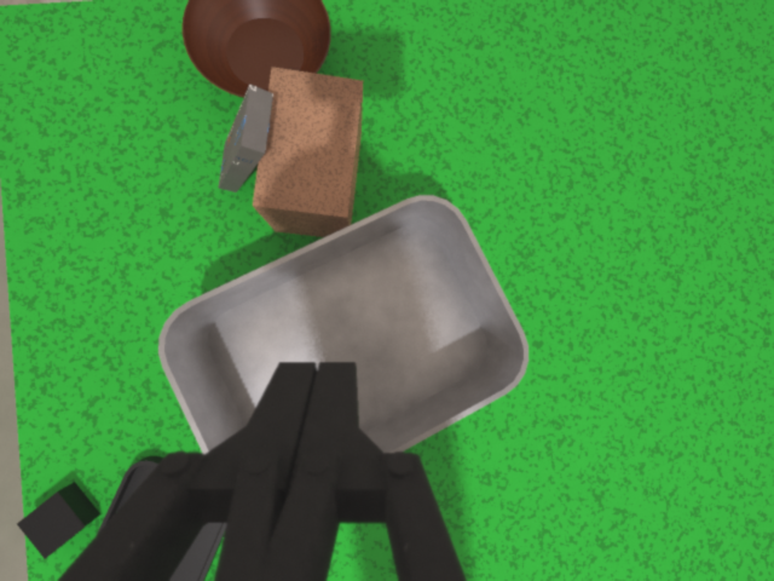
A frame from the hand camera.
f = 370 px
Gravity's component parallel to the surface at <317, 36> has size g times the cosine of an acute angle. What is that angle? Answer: About 44 degrees.
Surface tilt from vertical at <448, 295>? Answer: About 90 degrees.
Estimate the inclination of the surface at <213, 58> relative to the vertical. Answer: About 48 degrees.
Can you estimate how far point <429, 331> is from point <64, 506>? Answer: About 32 centimeters.
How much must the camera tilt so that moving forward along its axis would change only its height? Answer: About 7 degrees.
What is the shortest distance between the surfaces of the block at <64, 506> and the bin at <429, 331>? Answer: About 13 centimeters.
